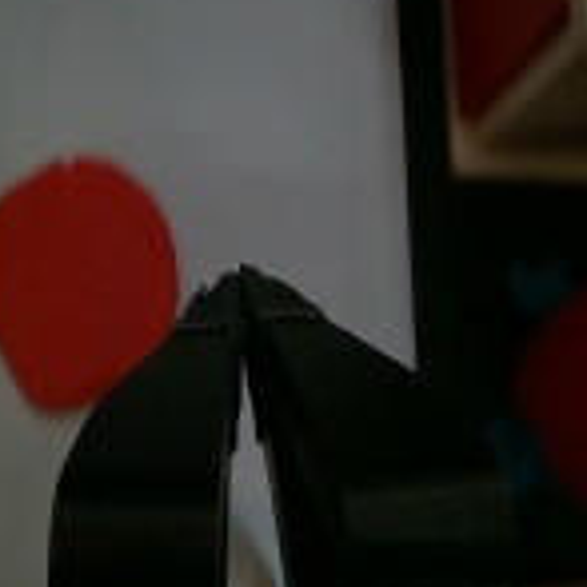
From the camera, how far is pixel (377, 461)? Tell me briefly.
Close to 77 mm.
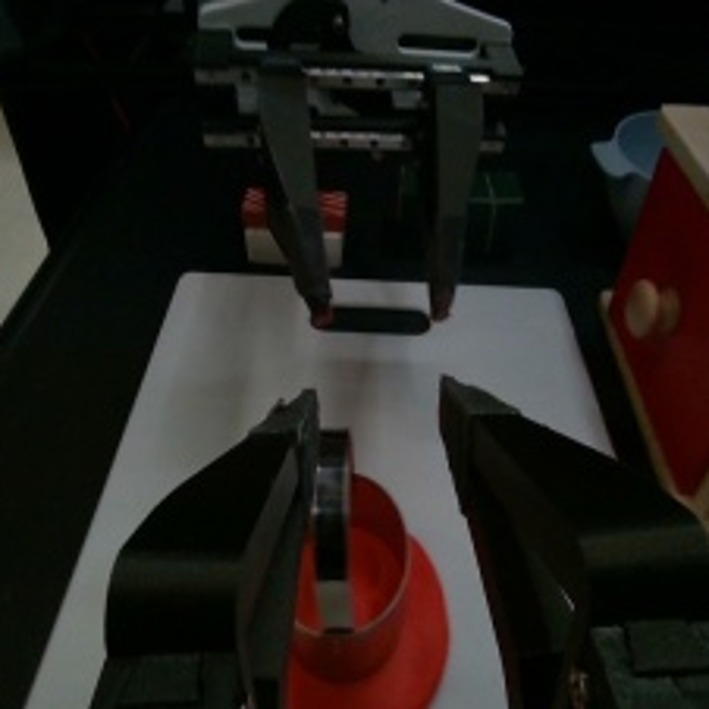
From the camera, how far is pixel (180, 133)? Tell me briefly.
Close to 491 mm.
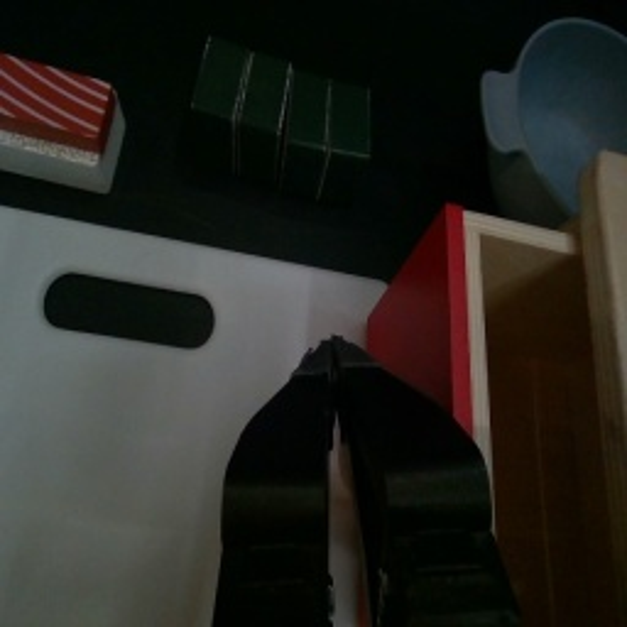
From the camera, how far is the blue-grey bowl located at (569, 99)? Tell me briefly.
Close to 261 mm.
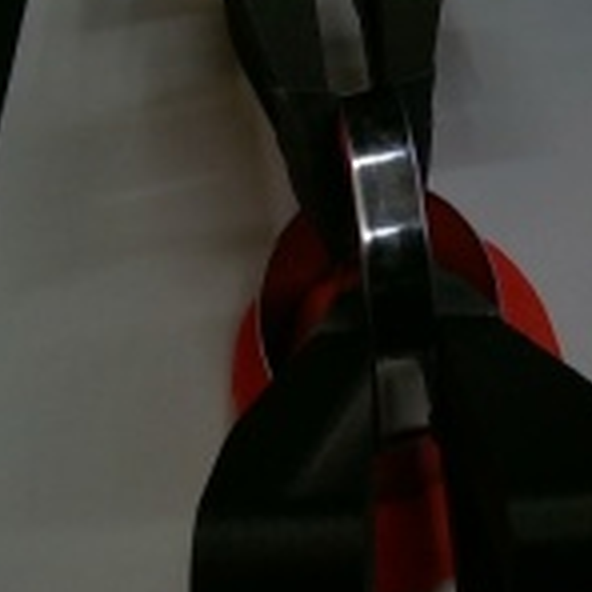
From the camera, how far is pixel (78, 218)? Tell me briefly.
Close to 207 mm.
